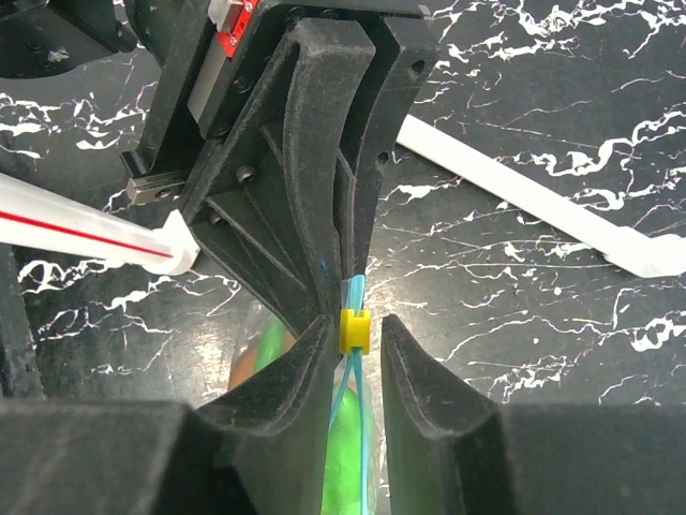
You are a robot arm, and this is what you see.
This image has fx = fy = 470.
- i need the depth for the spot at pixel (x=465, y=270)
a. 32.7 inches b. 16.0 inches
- b.
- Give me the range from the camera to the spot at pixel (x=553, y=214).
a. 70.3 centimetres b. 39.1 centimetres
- b.
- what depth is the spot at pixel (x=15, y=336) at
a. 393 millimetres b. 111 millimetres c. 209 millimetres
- a.
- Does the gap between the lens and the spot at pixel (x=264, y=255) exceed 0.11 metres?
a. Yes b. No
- a.
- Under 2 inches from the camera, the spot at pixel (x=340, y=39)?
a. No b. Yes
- a.
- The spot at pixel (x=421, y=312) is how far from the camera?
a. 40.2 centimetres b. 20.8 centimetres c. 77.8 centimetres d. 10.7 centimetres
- a.
